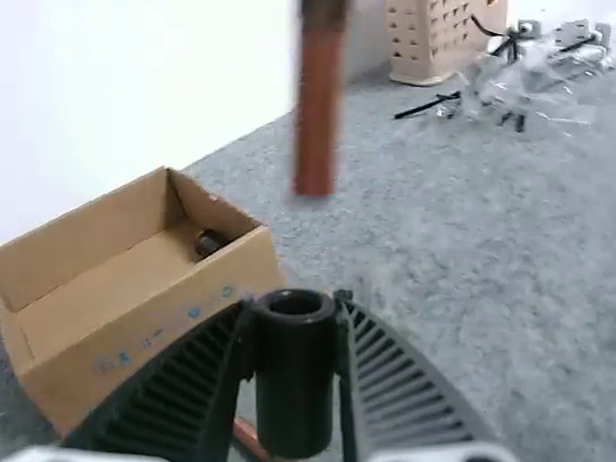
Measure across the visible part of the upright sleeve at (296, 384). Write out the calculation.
Real size ≈ 4.1 cm
Edge pixels: (296, 289), (296, 459)
Size in pixels = 459 - 289 = 170 px
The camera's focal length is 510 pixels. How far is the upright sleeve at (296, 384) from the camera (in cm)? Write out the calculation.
Distance = focal length · real size / size in pixels = 510 · 4.1 / 170 = 12.3 cm
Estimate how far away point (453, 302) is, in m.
0.29
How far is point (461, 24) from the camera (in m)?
0.55
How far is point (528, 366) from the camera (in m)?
0.25
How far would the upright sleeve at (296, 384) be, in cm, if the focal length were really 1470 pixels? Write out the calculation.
Distance = focal length · real size / size in pixels = 1470 · 4.1 / 170 = 35.5 cm
